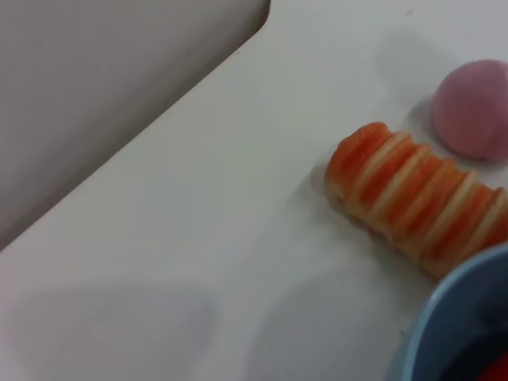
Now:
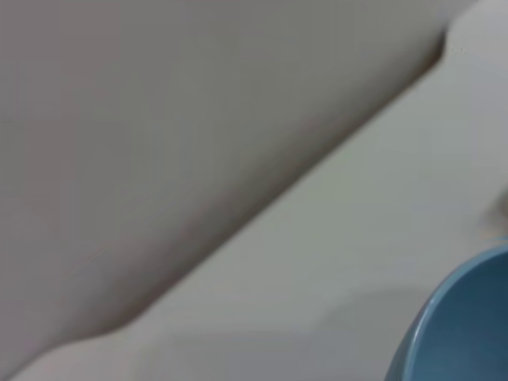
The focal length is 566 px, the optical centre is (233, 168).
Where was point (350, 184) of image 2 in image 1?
[166, 161]
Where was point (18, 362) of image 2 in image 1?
out of view
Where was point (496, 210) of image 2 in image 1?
[309, 187]
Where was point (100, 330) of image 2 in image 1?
out of view
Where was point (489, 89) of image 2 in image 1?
[311, 59]
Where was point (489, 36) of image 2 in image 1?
[315, 2]
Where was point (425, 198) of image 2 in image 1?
[241, 176]
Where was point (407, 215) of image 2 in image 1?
[222, 194]
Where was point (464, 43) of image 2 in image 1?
[290, 7]
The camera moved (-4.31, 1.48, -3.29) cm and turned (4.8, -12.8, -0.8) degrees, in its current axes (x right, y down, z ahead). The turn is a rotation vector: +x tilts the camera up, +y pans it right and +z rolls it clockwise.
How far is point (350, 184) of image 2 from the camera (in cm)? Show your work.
Same point in image 1: (166, 161)
Lens distortion: small
Corrected for the turn = (166, 161) rotated by (-4.8, 12.8, 0.8) degrees = (293, 209)
Parallax in x = 293 − 350 = -57 px
Pixels from centre = 293 − 233 = 60 px
Depth = (focal length × move right − pixels from centre × move ahead) / parallax = (566 × (-4.31) − 60 × (-3.29)) / (-57) = (-2439.46 − (-197.4)) / (-57) = -2242.06 / (-57) = 39.3 cm
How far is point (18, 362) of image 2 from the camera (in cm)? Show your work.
Same point in image 1: out of view, so can't triangulate
Depth ≈ 32.8 cm
